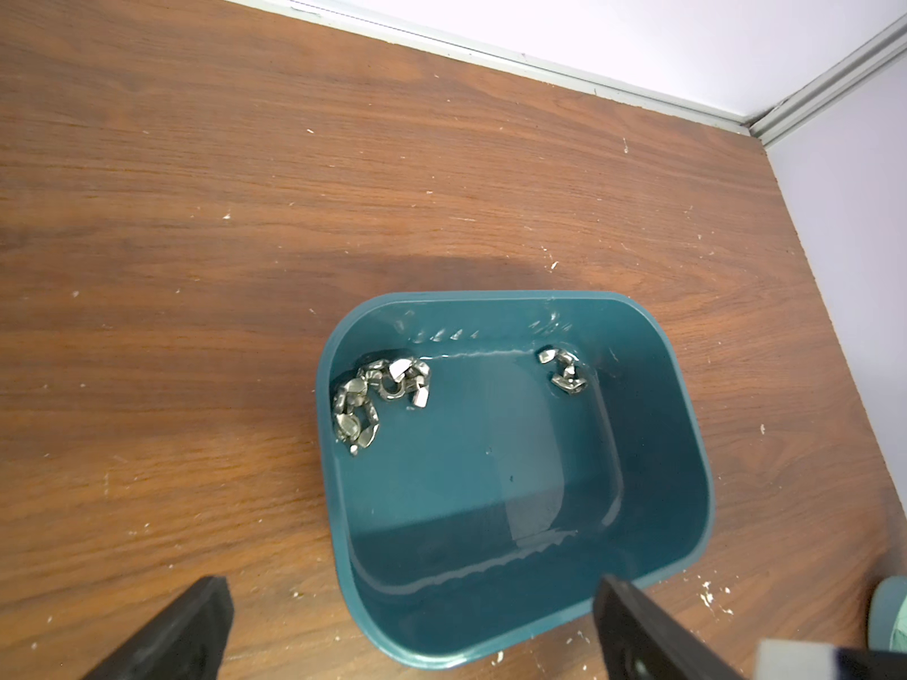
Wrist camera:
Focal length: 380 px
jaw tip to the dark teal storage box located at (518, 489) distance:
0.192m.
